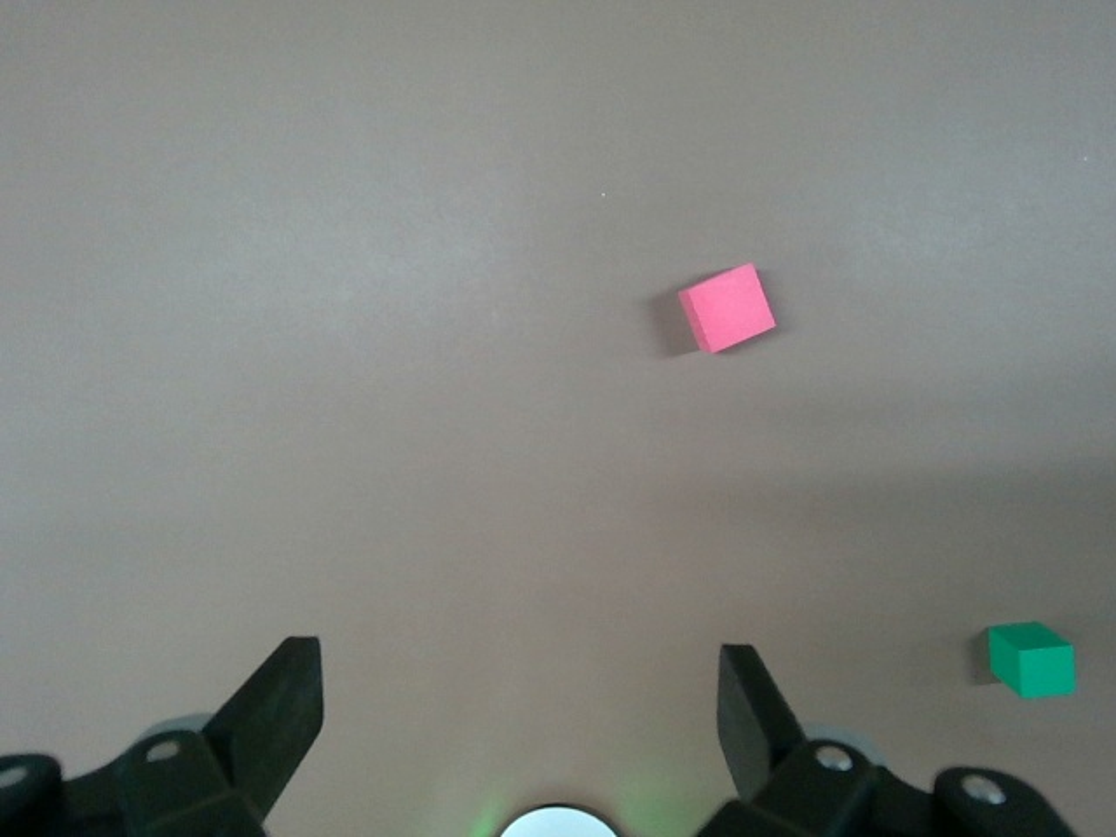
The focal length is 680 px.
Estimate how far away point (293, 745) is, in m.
0.136
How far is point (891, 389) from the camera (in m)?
0.644
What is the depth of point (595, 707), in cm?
70.9
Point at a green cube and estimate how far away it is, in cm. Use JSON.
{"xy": [1033, 658], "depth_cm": 63.0}
